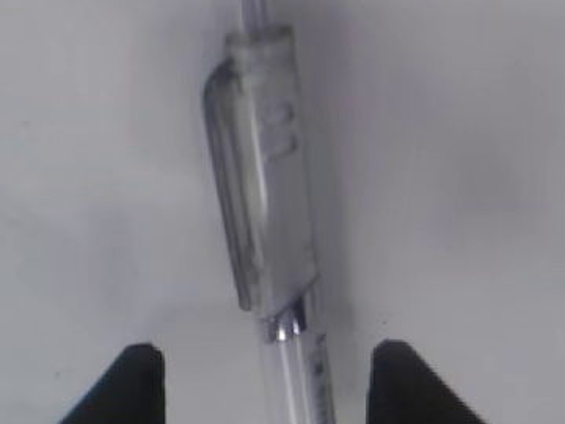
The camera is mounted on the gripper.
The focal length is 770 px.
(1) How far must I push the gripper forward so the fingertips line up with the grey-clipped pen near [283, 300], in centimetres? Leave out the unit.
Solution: 1.4
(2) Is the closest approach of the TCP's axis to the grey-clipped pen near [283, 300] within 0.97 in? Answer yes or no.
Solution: Yes
